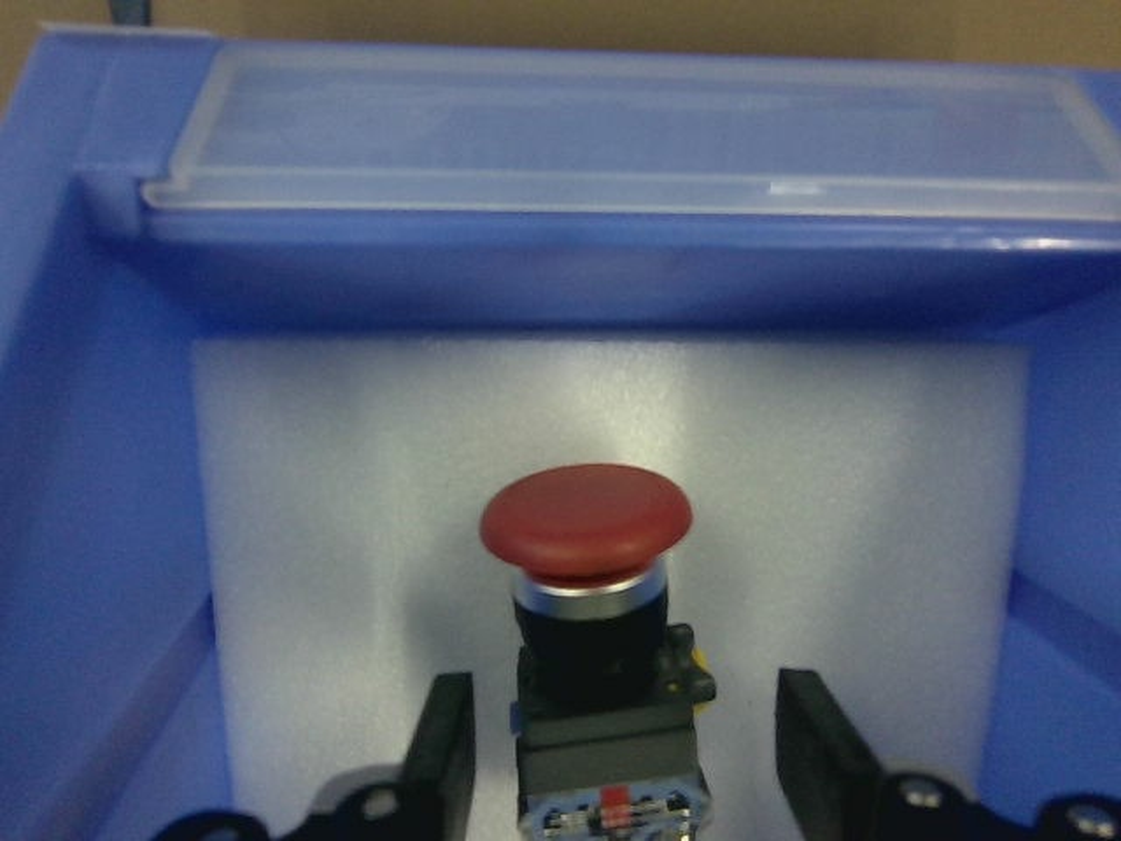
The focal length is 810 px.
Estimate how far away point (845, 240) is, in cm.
12.9
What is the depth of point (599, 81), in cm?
13.5
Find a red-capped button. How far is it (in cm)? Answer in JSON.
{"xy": [582, 524], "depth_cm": 14.4}
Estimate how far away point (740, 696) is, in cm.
18.8
